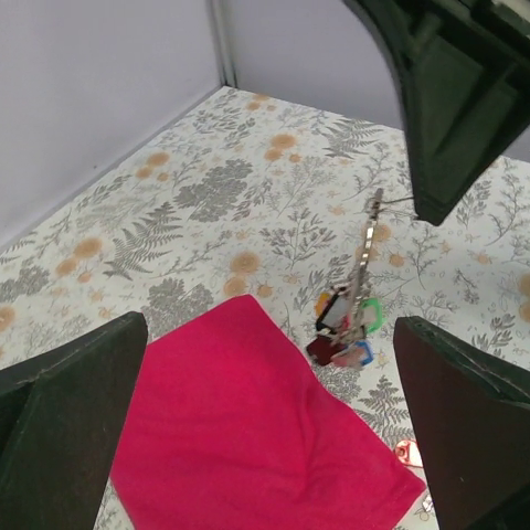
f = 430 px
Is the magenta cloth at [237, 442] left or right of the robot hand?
Left.
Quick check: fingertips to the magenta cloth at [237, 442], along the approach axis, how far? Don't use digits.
Five centimetres.
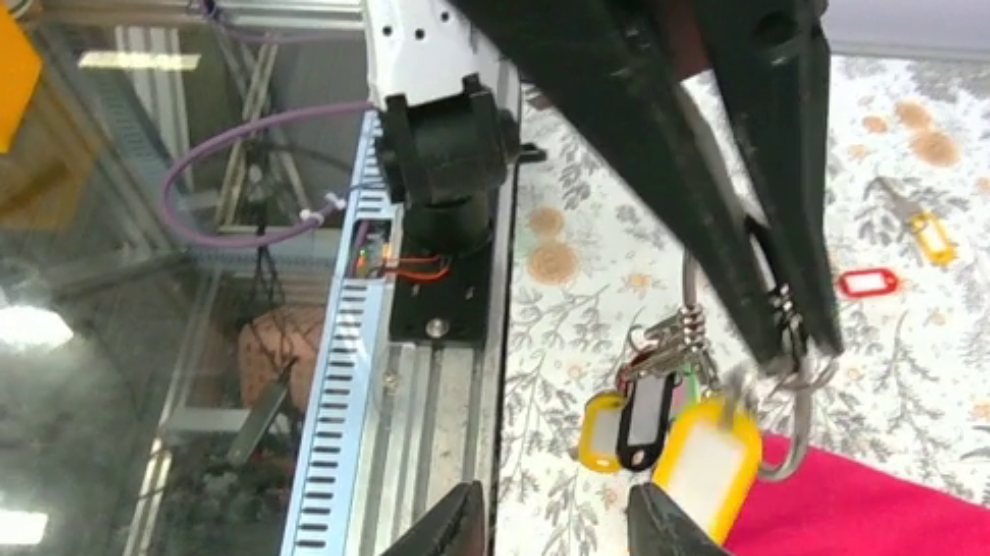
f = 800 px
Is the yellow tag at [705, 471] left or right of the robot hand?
Right.
